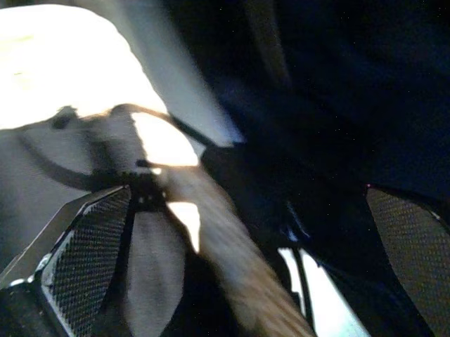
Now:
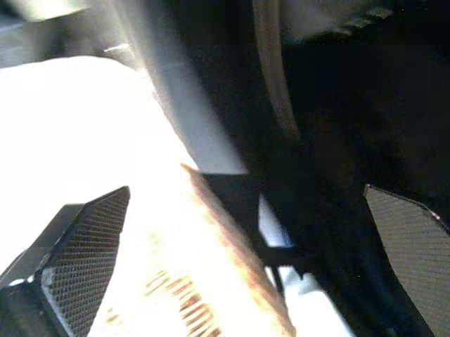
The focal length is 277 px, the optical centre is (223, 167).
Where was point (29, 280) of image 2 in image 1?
on the gripper
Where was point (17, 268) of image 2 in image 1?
on the gripper
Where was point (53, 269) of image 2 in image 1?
on the gripper
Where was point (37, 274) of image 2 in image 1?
on the gripper
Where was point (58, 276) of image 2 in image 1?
on the gripper
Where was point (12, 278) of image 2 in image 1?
on the gripper
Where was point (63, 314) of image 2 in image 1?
on the gripper
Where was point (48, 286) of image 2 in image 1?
on the gripper
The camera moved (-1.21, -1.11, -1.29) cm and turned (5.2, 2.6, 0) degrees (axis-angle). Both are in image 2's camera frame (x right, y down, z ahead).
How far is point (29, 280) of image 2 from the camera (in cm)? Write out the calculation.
In image 1: it moves with the camera, so can't triangulate
Depth: about 5.8 cm
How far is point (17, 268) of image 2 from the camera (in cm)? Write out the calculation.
In image 1: it moves with the camera, so can't triangulate
Depth: about 6.0 cm
